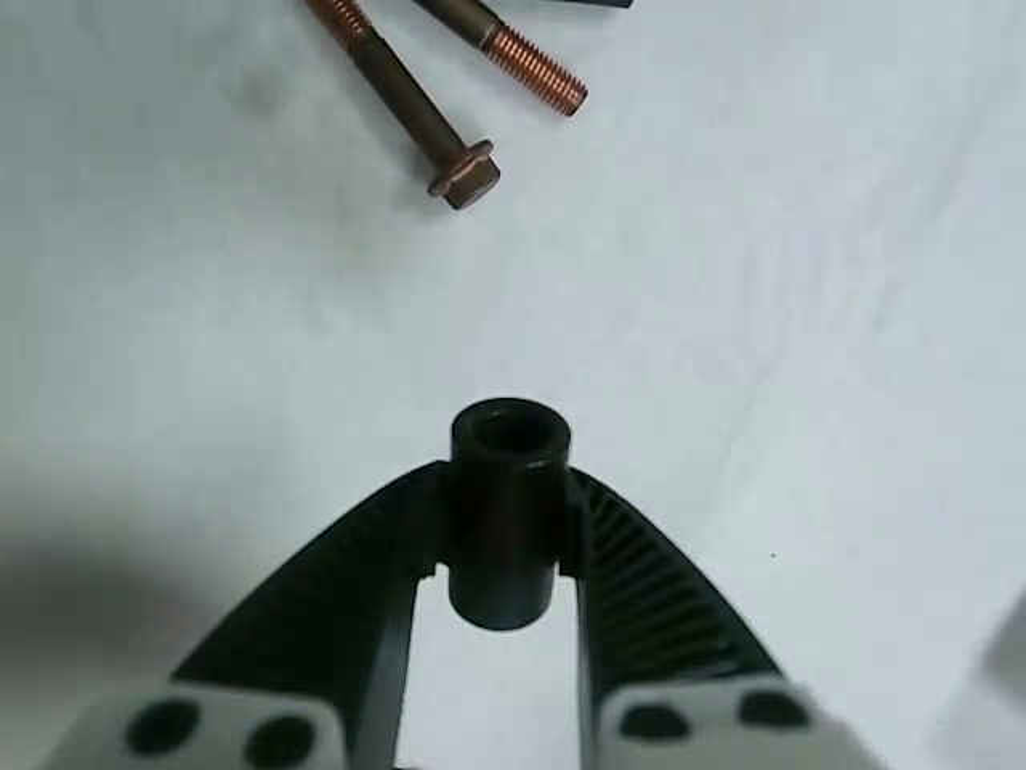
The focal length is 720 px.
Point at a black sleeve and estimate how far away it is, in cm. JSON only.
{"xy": [510, 499], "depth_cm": 12.0}
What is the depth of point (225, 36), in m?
0.182
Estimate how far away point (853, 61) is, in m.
0.196
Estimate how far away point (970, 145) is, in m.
0.203
